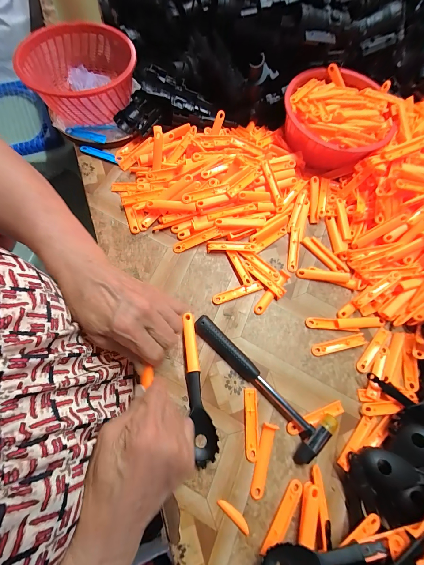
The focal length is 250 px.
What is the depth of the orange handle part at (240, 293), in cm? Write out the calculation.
Edges: (212, 301), (261, 284)
Real size ≈ 7.5 cm
Size in pixels = √((261 − 212)² + (301 − 284)²) = 52 px
Depth = focal length × real size / size in pixels = 250 × 7.5 / 52 = 36.1 cm
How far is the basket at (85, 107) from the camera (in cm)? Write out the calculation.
Edges: (13, 65), (135, 65)
Real size ≈ 21.1 cm
Size in pixels = 135 − 13 = 122 px
Depth = focal length × real size / size in pixels = 250 × 21.1 / 122 = 43.2 cm
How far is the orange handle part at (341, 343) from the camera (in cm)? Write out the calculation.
Edges: (311, 352), (365, 338)
Real size ≈ 7.6 cm
Size in pixels = √((365 − 311)² + (352 − 338)²) = 56 px
Depth = focal length × real size / size in pixels = 250 × 7.6 / 56 = 33.9 cm
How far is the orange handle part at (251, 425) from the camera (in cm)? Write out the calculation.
Edges: (250, 387), (252, 463)
Real size ≈ 9.1 cm
Size in pixels = √((252 − 250)² + (463 − 387)²) = 76 px
Depth = focal length × real size / size in pixels = 250 × 9.1 / 76 = 29.9 cm
